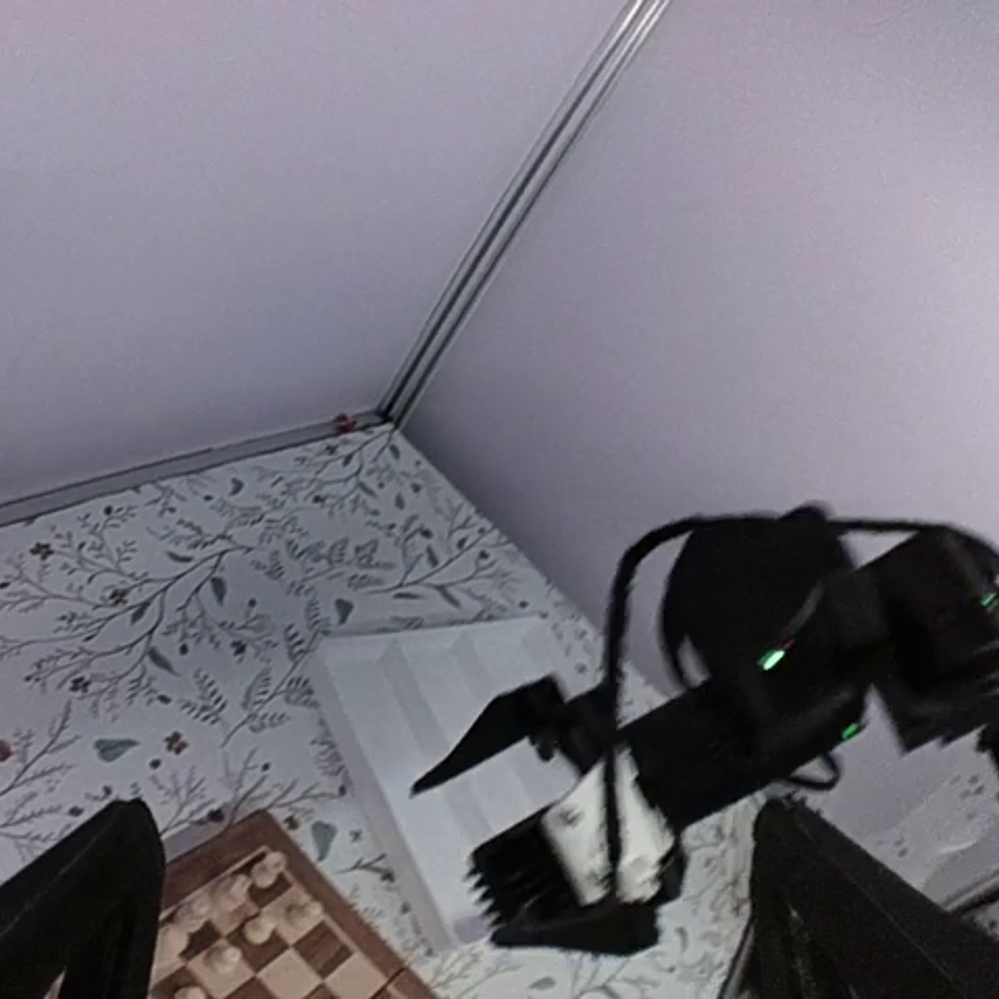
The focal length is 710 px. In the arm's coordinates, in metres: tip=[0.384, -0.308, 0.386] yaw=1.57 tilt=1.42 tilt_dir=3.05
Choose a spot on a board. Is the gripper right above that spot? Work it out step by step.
Board: pixel (329, 958)
Where the gripper would land: below the image
Offset right in the image ≈ 0.109 m
Offset up in the image ≈ 0.087 m
Image right, in the arm's axes = (cos(yaw), sin(yaw)) = (cos(1.57), sin(1.57)) = (0.001, 1.000)
Image up, in the arm's axes = (-sin(yaw), cos(yaw)) = (-1.000, 0.001)
Move = offset right × image right + offset up × image up = 0.109 × (0.001, 1.000) + 0.087 × (-1.000, 0.001) = (-0.087, 0.109) m
Target = tip + move = (0.384, -0.308) + (-0.087, 0.109) = (0.297, -0.199) m
Length of the move = √((-0.087)² + 0.109²) = 0.139 m
Lined up (within 0.02 m)? 0.139 ≥ 0.02, so no
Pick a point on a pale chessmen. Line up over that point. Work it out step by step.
Pale chessmen: pixel (271, 868)
Where the gripper would land: below the image
Offset right in the image ≈ 0.061 m
Offset up in the image ≈ 0.136 m
Image right, in the arm's axes = (cos(yaw), sin(yaw)) = (cos(1.57), sin(1.57)) = (0.001, 1.000)
Image up, in the arm's axes = (-sin(yaw), cos(yaw)) = (-1.000, 0.001)
Move = offset right × image right + offset up × image up = 0.061 × (0.001, 1.000) + 0.136 × (-1.000, 0.001) = (-0.136, 0.061) m
Target = tip + move = (0.384, -0.308) + (-0.136, 0.061) = (0.248, -0.247) m
Length of the move = √((-0.136)² + 0.061²) = 0.149 m
Lined up already (within 0.02 m)? 0.149 ≥ 0.02, so no
